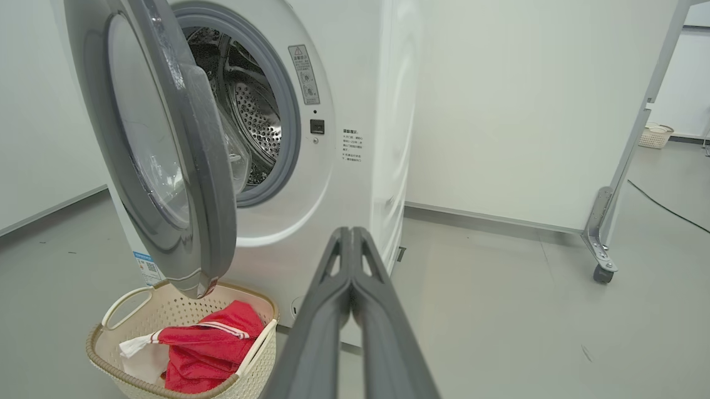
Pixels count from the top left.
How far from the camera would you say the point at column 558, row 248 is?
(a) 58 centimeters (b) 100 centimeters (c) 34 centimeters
(b)
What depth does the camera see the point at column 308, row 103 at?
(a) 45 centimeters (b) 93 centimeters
(a)
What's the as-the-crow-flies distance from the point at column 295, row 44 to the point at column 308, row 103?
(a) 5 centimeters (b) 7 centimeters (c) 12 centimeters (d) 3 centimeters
(b)
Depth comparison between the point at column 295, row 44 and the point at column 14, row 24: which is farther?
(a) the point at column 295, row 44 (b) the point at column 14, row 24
(b)
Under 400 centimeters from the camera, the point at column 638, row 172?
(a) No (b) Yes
(b)
